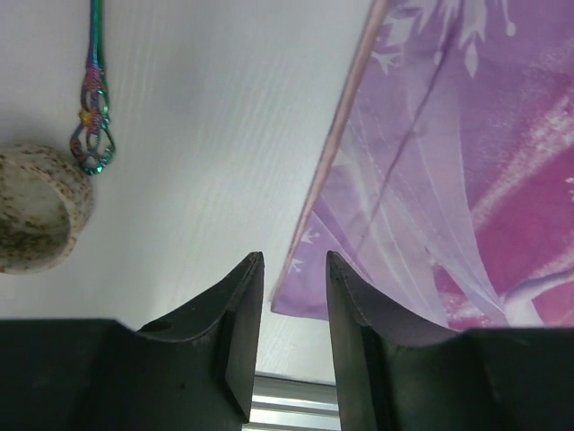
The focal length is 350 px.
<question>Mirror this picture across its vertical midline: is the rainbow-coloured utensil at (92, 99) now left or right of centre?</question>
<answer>right</answer>
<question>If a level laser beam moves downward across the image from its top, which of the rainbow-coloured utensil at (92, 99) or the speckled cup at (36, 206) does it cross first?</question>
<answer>the rainbow-coloured utensil</answer>
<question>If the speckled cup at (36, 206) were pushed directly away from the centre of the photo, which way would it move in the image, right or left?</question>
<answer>left</answer>
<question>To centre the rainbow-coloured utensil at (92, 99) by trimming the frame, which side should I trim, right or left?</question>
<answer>right</answer>
